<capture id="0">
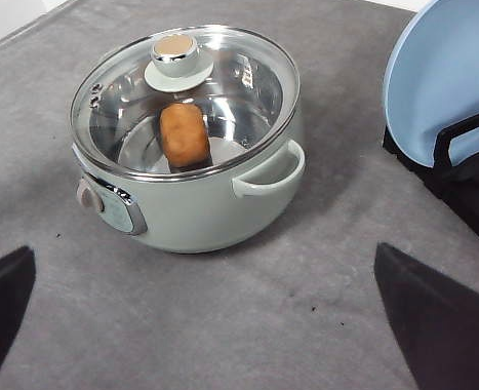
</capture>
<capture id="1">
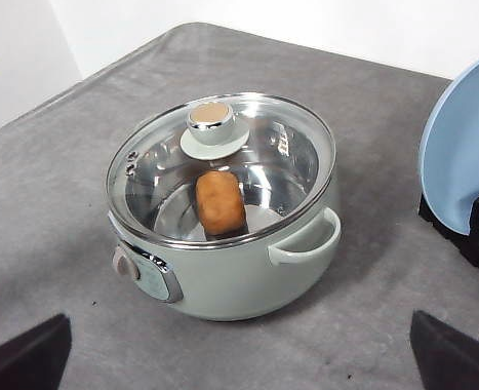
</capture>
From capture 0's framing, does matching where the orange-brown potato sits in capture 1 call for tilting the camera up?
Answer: Yes.
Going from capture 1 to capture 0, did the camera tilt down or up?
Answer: Down.
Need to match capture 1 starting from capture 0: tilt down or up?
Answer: Up.
